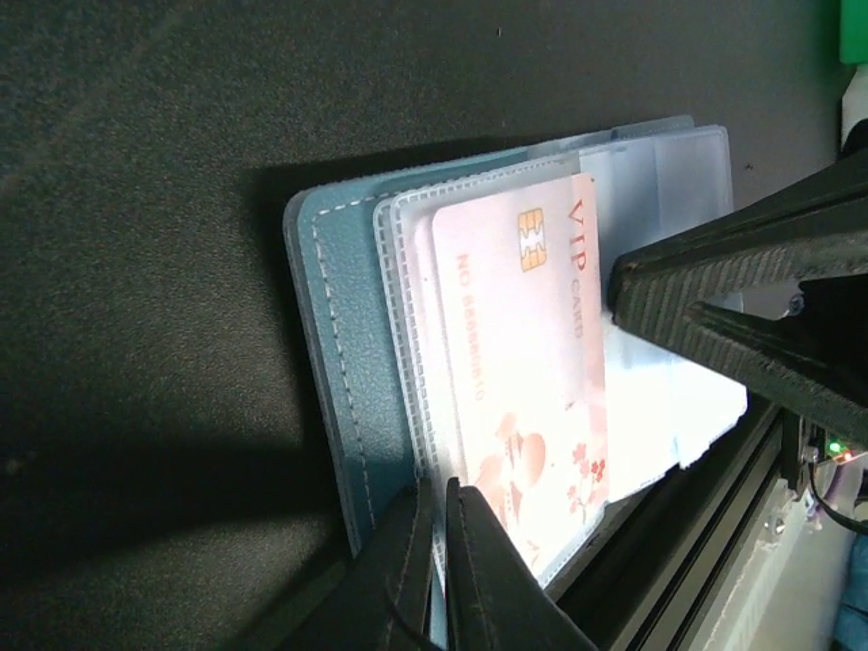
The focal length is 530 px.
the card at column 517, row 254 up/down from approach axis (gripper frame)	4 centimetres up
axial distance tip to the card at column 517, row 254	3 centimetres
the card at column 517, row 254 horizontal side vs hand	right
